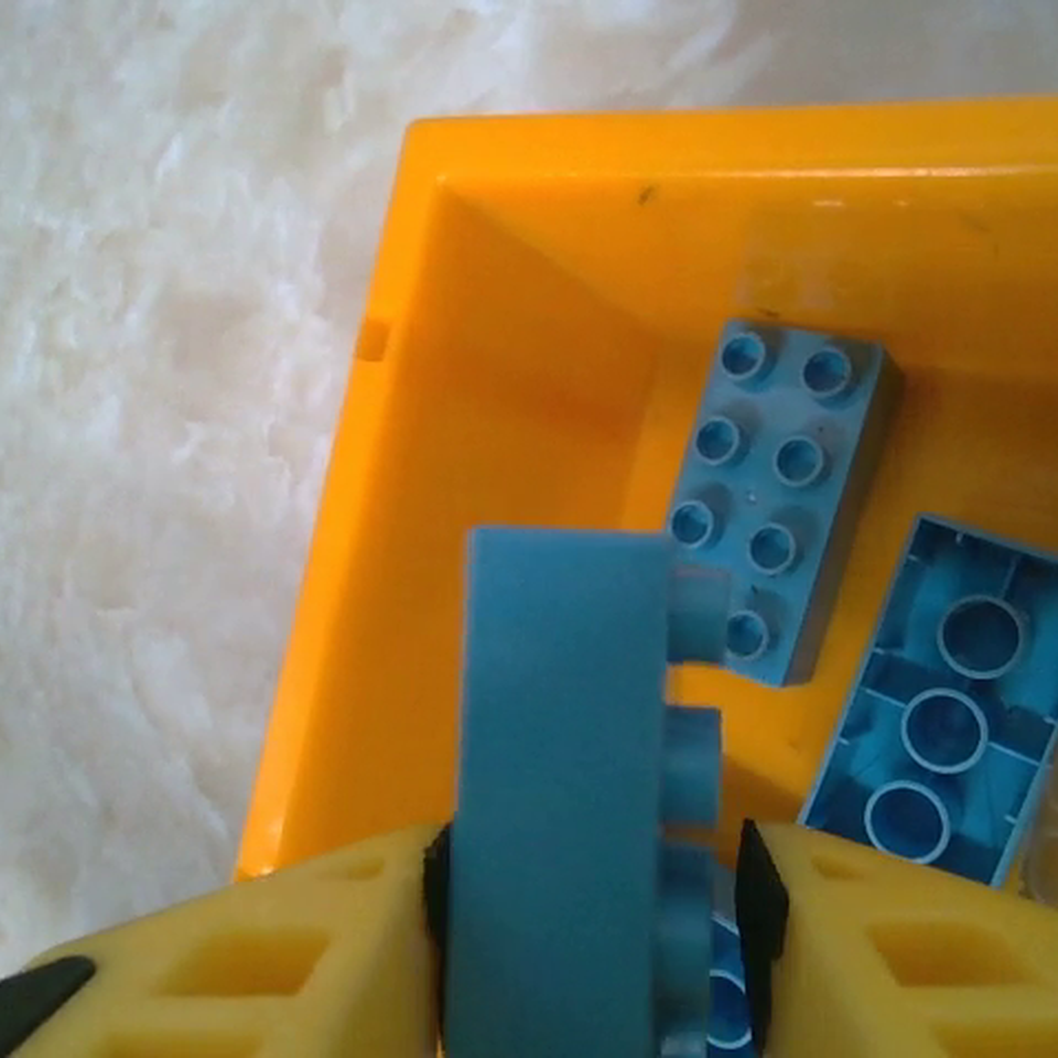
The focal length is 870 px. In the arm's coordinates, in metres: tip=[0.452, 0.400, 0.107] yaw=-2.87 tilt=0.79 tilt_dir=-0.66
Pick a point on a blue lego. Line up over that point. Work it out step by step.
Blue lego: at (563, 772)
Going straight down, the gripper lands at: (601, 866)
Gap right in the picture ≈ 0.005 m (measured in the arm's xy plane; from this camera angle, the point appears left of the landing spot)
Gap up in the picture ≈ 0.011 m
Picture right, in the arm's axes = (cos(yaw), sin(yaw)) = (cos(-2.87), sin(-2.87)) = (-0.963, -0.268)
Picture up, in the arm's axes = (-sin(yaw), cos(yaw)) = (0.268, -0.963)
Move = gap right × picture right + gap up × picture up = 0.005 × (-0.963, -0.268) + 0.011 × (0.268, -0.963) = (-0.002, -0.012) m
Goal = tip + move = (0.452, 0.400) + (-0.002, -0.012) = (0.450, 0.388) m
Length of the move = √((-0.002)² + (-0.012)²) = 0.012 m
Lined up before the move (within 0.02 m)? 0.012 < 0.02, so yes
